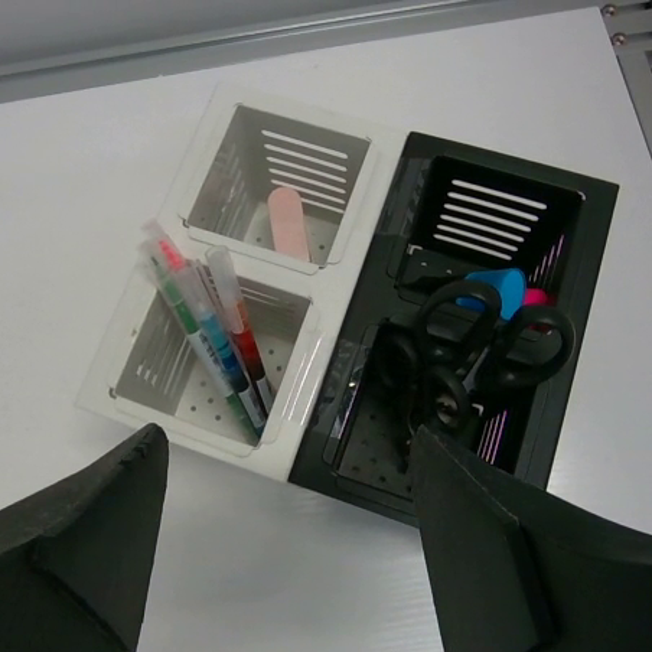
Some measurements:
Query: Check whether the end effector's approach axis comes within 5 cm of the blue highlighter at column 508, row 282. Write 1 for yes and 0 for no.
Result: 0
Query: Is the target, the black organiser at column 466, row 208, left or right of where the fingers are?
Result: Right.
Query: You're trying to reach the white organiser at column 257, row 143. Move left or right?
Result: Left.
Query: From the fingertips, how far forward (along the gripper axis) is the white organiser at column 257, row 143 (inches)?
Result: 8.8 in.
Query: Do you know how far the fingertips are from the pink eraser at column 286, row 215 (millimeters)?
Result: 231 mm.
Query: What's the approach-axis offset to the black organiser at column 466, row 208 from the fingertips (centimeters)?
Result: 19.1 cm.
